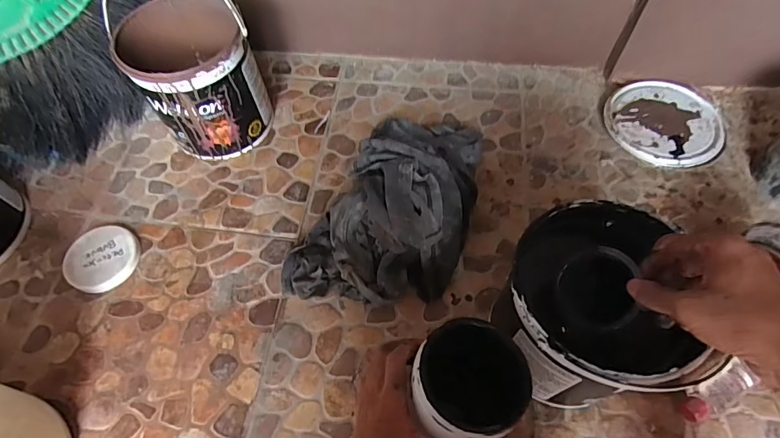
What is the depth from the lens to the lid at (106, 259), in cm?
62.4
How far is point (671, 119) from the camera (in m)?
0.706
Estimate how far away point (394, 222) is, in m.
0.564
